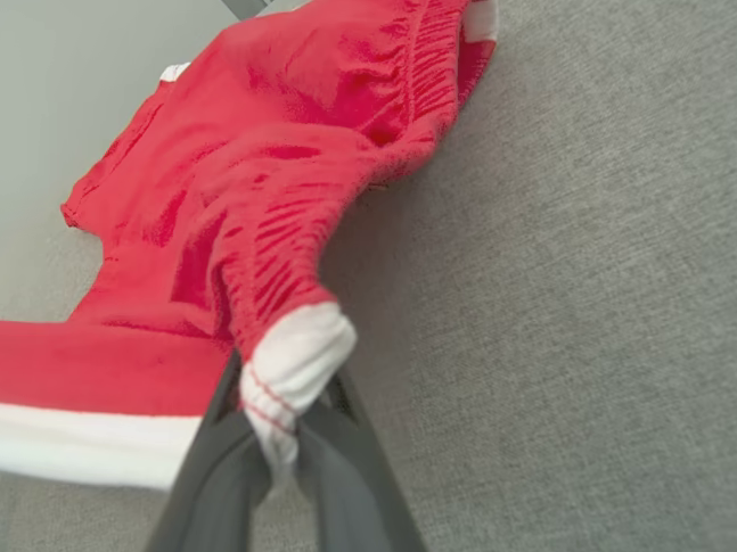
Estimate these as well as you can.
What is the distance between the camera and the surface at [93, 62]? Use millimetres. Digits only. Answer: 706
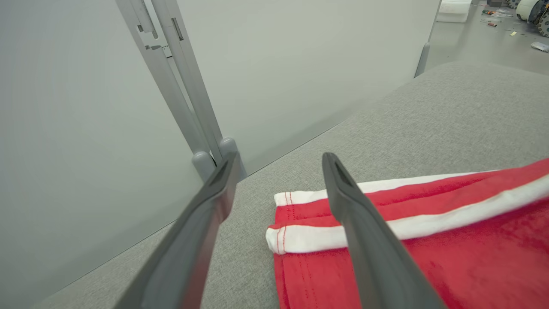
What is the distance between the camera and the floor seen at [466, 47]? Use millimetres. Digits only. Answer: 1609
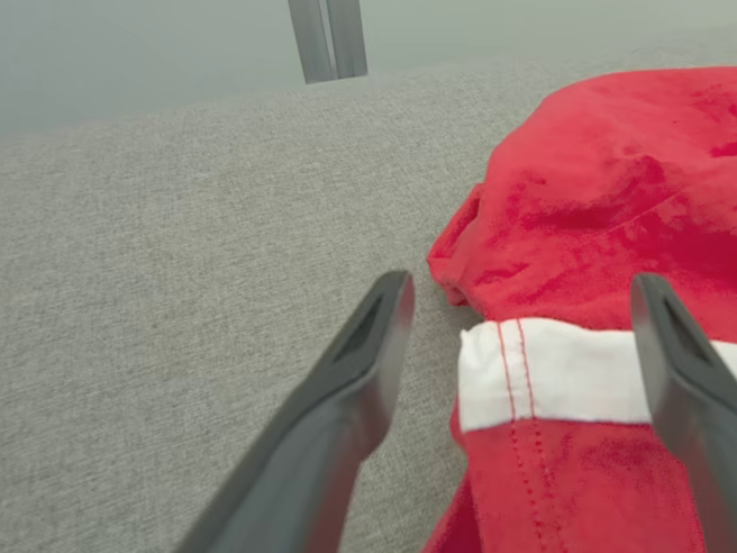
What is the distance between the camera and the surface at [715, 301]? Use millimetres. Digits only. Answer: 146
